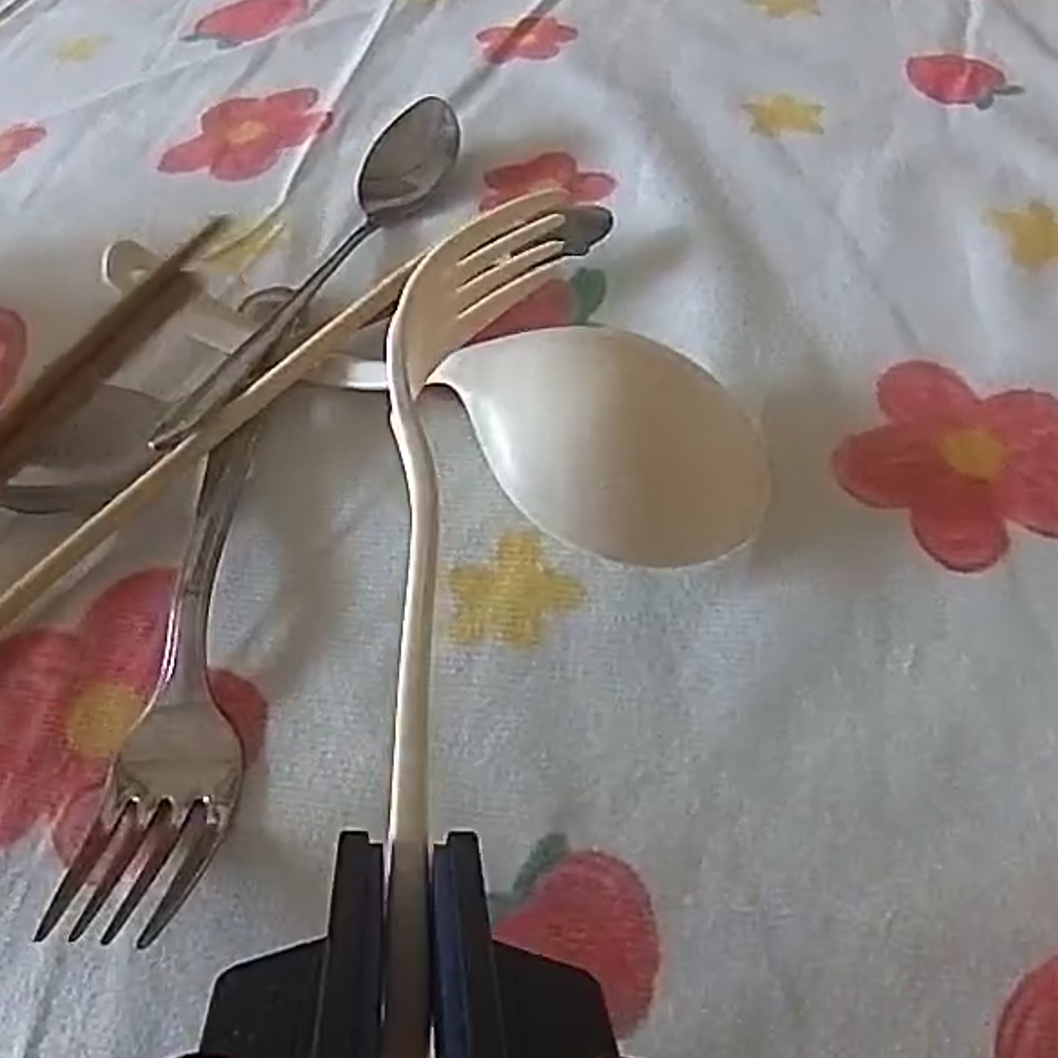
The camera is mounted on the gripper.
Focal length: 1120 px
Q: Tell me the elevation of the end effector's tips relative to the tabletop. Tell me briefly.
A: The tool tip's height over the tabletop is 47 millimeters.
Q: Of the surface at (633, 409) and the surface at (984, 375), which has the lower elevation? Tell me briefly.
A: The one that's lower is the surface at (984, 375).
